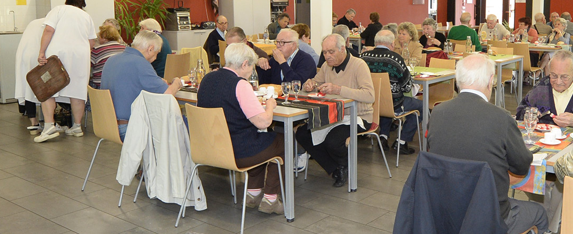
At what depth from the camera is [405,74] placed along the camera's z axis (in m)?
6.12

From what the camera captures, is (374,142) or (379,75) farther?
(374,142)

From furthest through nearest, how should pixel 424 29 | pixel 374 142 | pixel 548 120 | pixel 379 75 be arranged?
pixel 424 29, pixel 374 142, pixel 379 75, pixel 548 120

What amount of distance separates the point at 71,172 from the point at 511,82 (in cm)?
713

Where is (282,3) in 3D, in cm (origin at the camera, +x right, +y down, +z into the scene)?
(-3, -241, 1557)

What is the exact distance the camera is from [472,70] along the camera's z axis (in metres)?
3.19

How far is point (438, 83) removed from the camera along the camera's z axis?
7.52m

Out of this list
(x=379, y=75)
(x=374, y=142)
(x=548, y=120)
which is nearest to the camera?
(x=548, y=120)

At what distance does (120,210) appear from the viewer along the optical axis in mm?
5243

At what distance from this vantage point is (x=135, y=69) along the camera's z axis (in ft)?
18.0

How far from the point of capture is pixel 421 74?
675cm

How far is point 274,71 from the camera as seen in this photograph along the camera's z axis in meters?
6.51

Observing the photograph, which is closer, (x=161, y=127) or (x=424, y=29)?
(x=161, y=127)

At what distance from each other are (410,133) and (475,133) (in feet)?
12.5

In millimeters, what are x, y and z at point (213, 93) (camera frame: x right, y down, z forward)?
(-437, -143, 4575)

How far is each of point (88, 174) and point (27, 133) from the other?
286 centimetres

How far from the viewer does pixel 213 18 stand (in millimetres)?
15053

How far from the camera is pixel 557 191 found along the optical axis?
3.49m

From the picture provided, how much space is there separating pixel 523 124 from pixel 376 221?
1296 mm

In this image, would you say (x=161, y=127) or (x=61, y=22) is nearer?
(x=161, y=127)

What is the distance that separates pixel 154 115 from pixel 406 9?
1731 centimetres

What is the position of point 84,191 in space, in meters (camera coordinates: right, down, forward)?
(-1.52, 0.58, 5.79)

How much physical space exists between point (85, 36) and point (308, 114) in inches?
162
